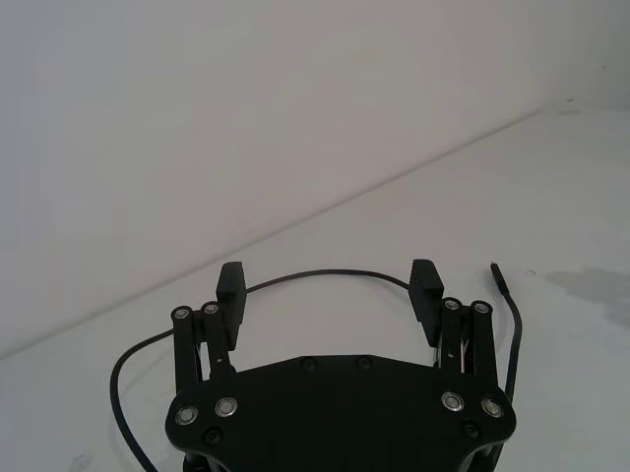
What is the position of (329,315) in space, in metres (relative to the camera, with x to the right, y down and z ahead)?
(0.014, 0.072, 0.358)

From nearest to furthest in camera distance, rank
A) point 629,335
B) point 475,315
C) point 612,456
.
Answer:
1. point 475,315
2. point 612,456
3. point 629,335

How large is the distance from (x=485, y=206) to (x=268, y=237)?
27.5cm

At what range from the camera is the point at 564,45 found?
69.2 cm

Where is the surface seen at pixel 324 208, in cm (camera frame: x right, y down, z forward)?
(1.4, -3.8, 51.6)

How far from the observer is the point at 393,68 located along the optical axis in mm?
495

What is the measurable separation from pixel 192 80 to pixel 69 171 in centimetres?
13.6

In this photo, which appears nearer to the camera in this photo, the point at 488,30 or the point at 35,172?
the point at 35,172

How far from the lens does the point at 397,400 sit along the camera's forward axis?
0.099m

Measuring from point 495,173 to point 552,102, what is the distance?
0.324 m

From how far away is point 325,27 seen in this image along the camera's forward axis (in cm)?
41.8

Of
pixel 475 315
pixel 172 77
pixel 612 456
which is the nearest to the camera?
pixel 475 315

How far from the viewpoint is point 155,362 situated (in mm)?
337

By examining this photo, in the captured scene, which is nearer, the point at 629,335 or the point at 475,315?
the point at 475,315

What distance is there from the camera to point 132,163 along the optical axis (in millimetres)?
357

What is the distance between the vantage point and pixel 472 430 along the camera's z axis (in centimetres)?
9.4

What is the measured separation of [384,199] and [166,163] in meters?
0.289

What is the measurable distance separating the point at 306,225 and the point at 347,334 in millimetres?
198

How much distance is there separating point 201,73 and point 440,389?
355 millimetres

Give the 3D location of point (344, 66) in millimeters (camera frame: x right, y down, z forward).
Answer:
(35, -200, 451)

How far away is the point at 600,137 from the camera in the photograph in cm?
62.0

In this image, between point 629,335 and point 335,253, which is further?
point 335,253

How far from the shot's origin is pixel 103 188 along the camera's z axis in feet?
1.149
